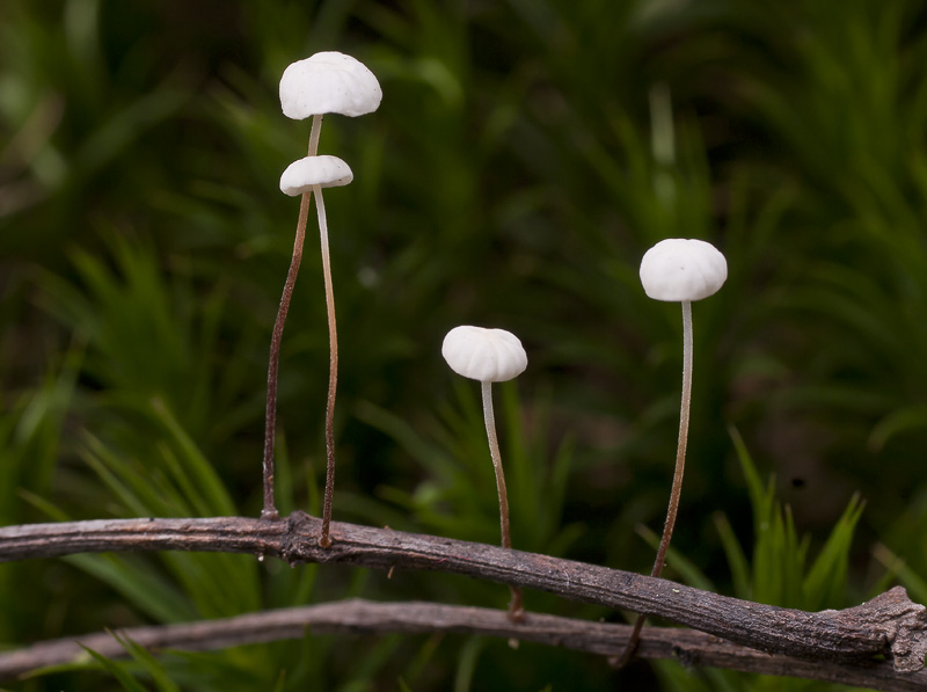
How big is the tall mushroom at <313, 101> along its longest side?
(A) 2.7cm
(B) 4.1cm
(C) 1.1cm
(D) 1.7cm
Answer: B
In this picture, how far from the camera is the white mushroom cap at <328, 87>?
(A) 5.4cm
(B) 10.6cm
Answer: B
